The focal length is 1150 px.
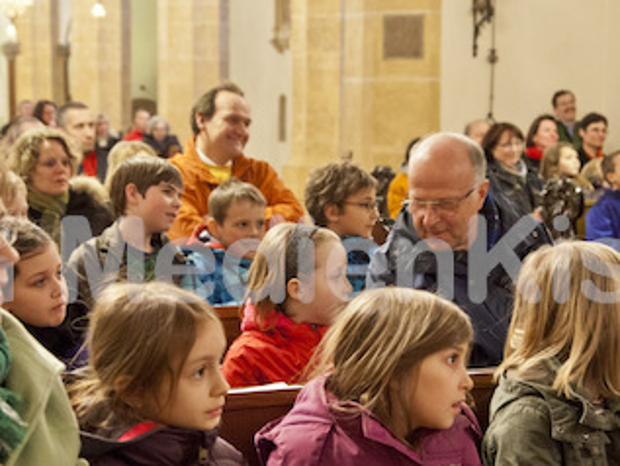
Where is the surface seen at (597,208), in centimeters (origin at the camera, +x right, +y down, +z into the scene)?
(170, -14, 676)

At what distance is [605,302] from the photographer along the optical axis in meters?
2.81

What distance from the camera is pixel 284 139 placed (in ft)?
56.0

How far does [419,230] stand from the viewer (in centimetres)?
371

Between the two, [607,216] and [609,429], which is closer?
[609,429]

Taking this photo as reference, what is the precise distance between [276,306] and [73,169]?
256 centimetres

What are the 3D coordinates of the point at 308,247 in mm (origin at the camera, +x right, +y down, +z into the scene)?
(-6, 44, 3452)

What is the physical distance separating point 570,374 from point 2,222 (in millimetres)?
1451

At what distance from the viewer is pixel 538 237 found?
3856 millimetres

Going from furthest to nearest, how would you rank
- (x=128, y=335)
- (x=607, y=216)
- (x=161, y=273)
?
(x=607, y=216) > (x=161, y=273) > (x=128, y=335)

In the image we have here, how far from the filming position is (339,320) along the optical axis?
8.66 ft

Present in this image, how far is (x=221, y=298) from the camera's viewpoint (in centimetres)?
501

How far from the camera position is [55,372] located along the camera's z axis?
197 cm

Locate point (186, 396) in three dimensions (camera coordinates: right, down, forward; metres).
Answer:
(-0.24, 0.32, 2.27)

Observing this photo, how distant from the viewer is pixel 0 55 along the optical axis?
1066 inches

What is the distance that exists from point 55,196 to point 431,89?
593 cm

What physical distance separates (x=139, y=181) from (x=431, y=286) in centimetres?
161

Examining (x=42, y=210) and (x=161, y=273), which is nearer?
(x=161, y=273)

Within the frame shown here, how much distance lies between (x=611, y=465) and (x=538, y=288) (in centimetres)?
47

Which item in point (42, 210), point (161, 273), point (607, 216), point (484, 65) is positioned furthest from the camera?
point (484, 65)

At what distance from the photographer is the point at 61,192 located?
546 centimetres

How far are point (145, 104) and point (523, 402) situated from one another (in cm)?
2185

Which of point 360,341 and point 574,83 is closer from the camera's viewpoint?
point 360,341
